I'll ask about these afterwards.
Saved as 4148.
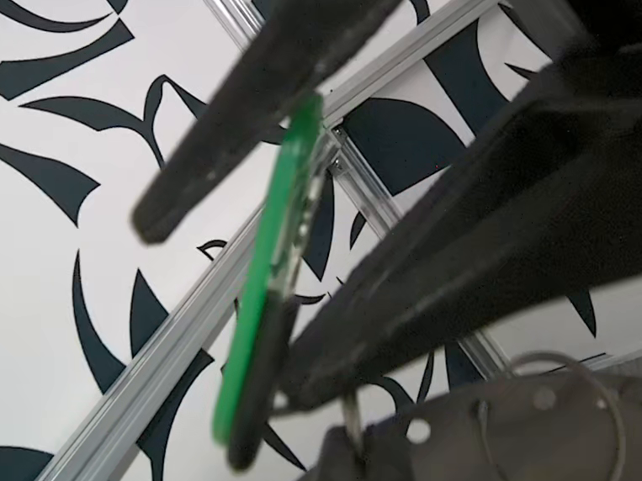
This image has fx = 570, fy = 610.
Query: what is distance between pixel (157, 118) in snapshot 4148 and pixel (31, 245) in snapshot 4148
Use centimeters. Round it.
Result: 18 cm.
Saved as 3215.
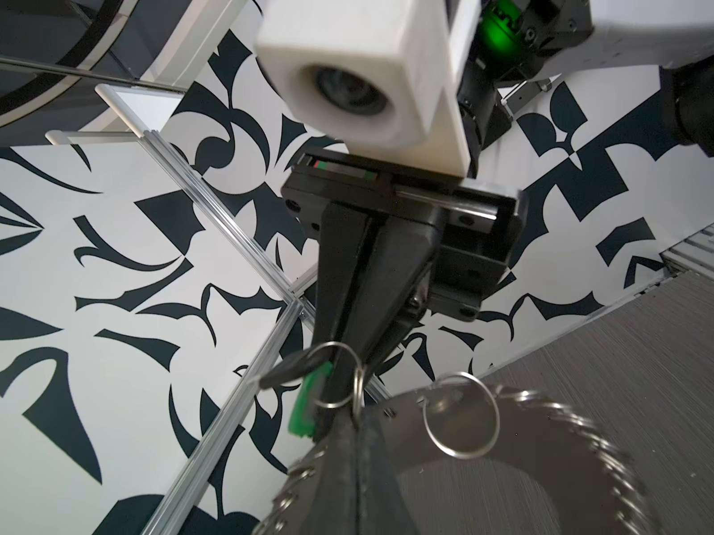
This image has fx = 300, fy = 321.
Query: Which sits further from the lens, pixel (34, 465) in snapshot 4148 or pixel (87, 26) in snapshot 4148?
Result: Pixel (87, 26) in snapshot 4148.
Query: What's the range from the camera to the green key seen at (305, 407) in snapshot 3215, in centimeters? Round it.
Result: 10 cm.
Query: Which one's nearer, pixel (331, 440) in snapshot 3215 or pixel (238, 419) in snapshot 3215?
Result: Pixel (331, 440) in snapshot 3215.
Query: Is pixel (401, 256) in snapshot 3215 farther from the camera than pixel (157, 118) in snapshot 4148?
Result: No.
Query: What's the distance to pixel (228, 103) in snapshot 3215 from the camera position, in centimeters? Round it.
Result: 64 cm.
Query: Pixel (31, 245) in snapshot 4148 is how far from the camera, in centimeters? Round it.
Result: 44 cm.
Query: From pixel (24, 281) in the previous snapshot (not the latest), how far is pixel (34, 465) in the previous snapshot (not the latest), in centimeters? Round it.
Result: 11 cm.
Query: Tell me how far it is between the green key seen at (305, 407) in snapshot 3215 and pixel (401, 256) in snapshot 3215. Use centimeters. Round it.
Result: 6 cm.
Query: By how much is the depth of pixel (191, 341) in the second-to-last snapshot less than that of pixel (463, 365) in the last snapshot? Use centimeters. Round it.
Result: 34 cm.
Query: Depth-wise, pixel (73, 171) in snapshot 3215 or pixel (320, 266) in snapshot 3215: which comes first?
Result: Pixel (320, 266) in snapshot 3215.
